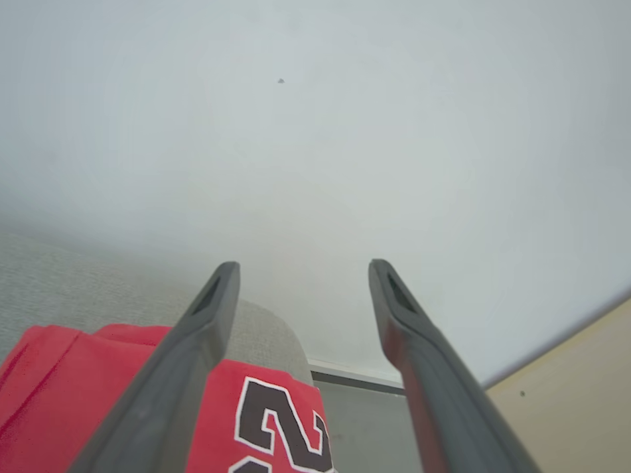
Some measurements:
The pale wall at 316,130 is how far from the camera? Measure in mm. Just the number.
419

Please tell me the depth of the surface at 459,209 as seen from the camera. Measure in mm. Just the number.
516

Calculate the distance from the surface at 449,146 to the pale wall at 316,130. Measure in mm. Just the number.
187

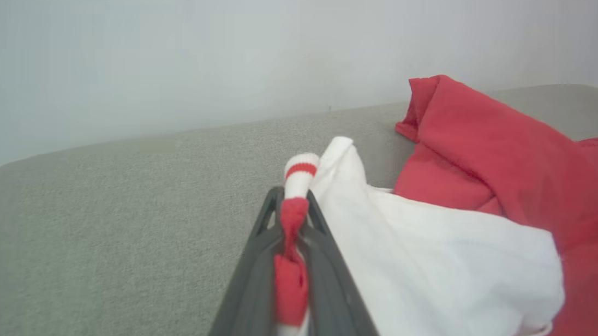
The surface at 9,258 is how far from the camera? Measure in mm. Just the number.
184

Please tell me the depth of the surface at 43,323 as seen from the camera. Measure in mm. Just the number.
150

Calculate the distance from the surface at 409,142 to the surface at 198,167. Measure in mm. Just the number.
250

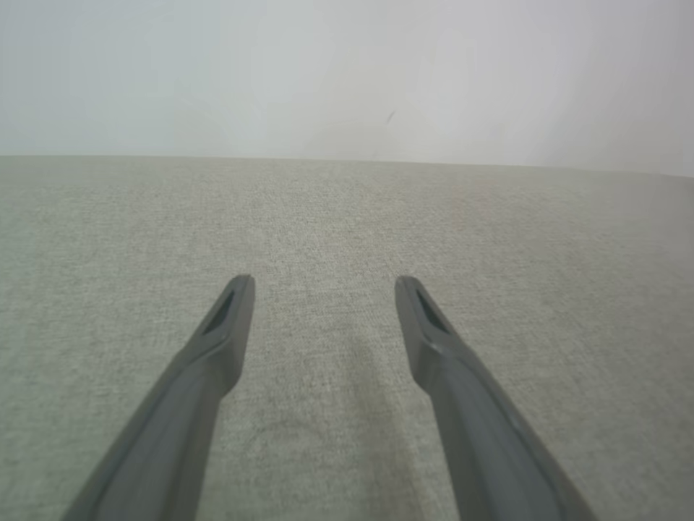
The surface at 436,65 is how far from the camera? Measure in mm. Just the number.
492

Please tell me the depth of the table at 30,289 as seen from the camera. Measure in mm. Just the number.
129

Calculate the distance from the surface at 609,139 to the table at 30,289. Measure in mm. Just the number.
827

